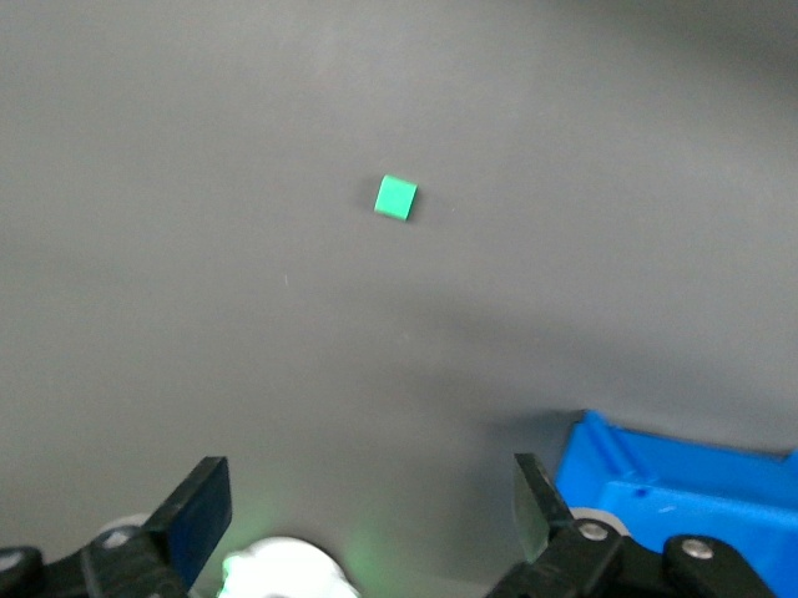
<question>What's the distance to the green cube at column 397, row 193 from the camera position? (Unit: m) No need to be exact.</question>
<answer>Roughly 0.53 metres.</answer>
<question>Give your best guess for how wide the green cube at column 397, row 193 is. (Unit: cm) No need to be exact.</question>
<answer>Something like 4 centimetres.</answer>
